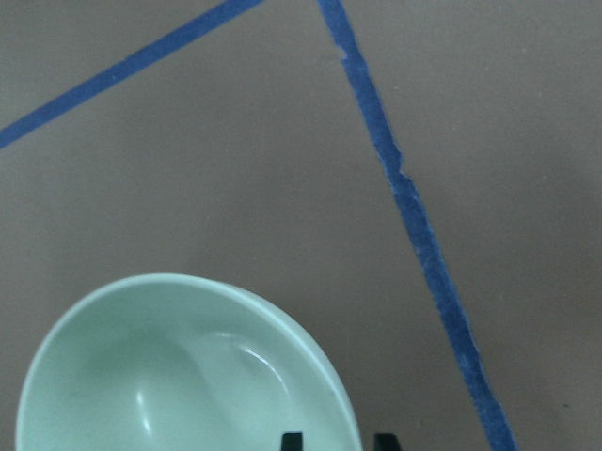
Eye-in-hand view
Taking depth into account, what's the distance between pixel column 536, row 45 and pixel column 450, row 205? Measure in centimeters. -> Around 7.0 centimeters, point to point.
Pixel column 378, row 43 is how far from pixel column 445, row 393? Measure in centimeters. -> My estimate is 14.9 centimeters.
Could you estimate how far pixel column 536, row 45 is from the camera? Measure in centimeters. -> 16.9 centimeters from the camera.
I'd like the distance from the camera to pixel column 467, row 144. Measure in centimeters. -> The camera is 17.6 centimeters from pixel column 467, row 144.
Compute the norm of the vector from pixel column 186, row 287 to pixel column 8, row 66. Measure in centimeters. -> They're about 18.9 centimeters apart.
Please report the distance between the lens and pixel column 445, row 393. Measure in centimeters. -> About 17.7 centimeters from the camera.
